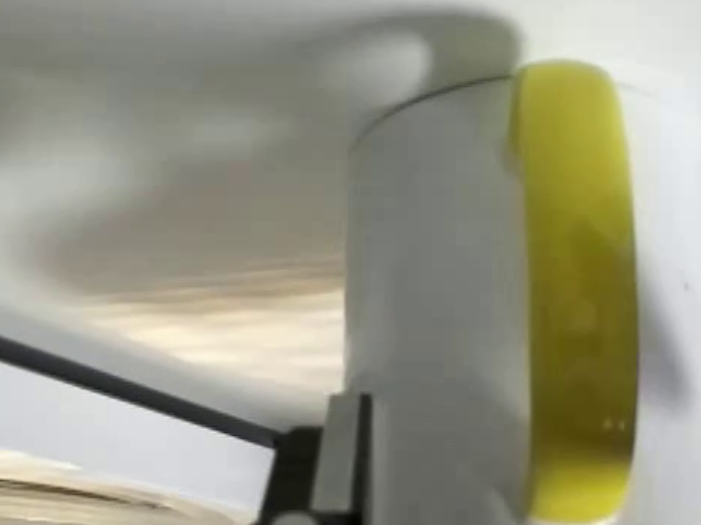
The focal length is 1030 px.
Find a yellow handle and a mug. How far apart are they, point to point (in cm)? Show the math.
Yellow handle: pixel (570, 134), depth ≈ 16.9 cm
Mug: pixel (497, 236), depth ≈ 18.6 cm
Offset in the image plane ≈ 1.9 cm
Depth offset = 18.6 − 16.9 = 1.7 cm
Straight-line distance = √(offset in the image plane² + depth offset²) = √(1.9² + 1.7²) = 2.5 cm
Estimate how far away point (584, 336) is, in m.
0.158
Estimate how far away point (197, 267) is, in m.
0.285
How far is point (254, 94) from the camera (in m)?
0.203
